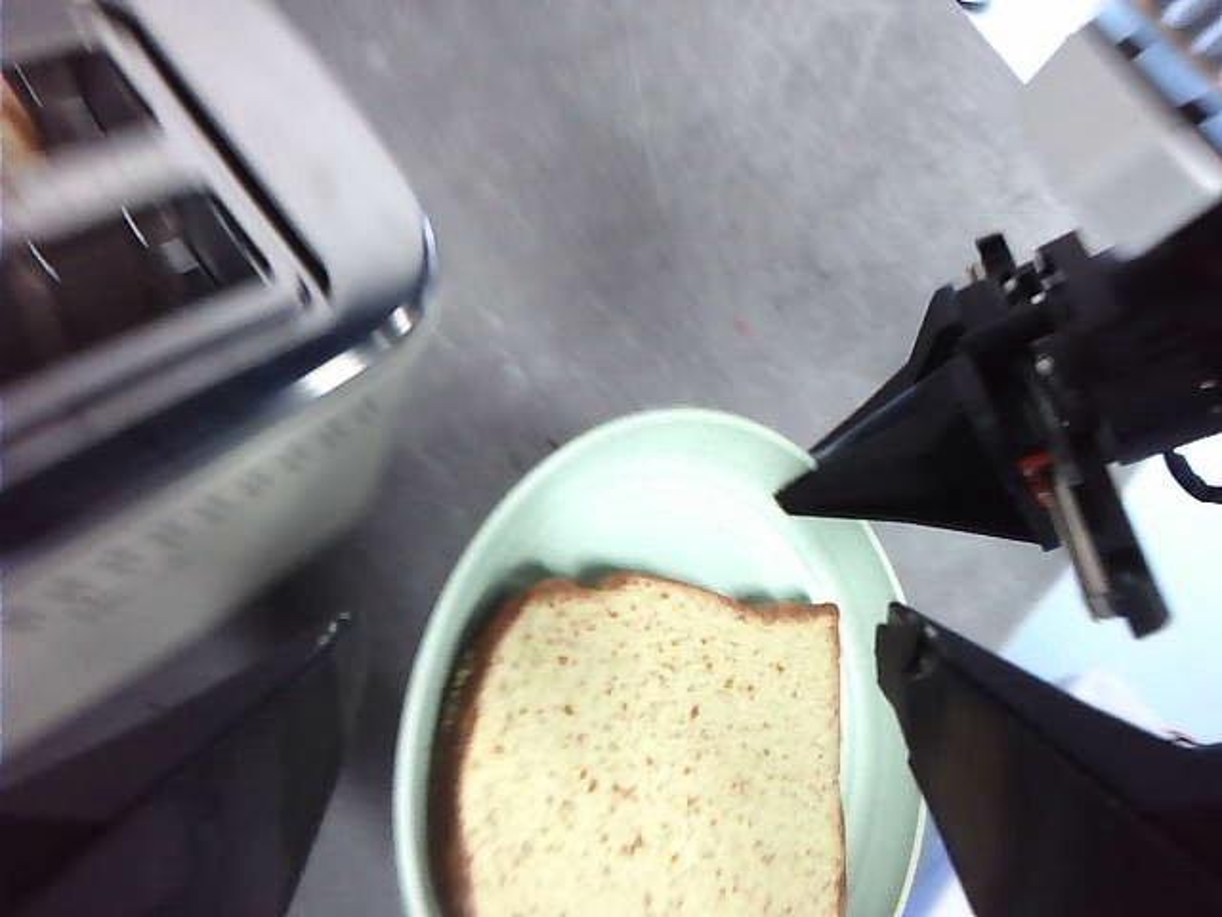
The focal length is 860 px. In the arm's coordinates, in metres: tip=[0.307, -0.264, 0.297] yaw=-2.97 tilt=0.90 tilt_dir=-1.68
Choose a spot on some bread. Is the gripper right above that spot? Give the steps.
Bread: at (659, 767)
Going straight down, the gripper lands at: (488, 754)
Error right in the picture ≈ 0.050 m
Error up in the picture ≈ 0.001 m
Picture right, in the arm's axes = (cos(yaw), sin(yaw)) = (cos(-2.97), sin(-2.97)) = (-0.985, -0.171)
Picture up, in the arm's axes = (-sin(yaw), cos(yaw)) = (0.171, -0.985)
Move = error right × picture right + error up × picture up = 0.050 × (-0.985, -0.171) + 0.001 × (0.171, -0.985) = (-0.049, -0.010) m
Target = tip + move = (0.307, -0.264) + (-0.049, -0.010) = (0.258, -0.274) m
Length of the move = √((-0.049)² + (-0.010)²) = 0.050 m
Lined up (within 0.02 m)? 0.050 ≥ 0.02, so no
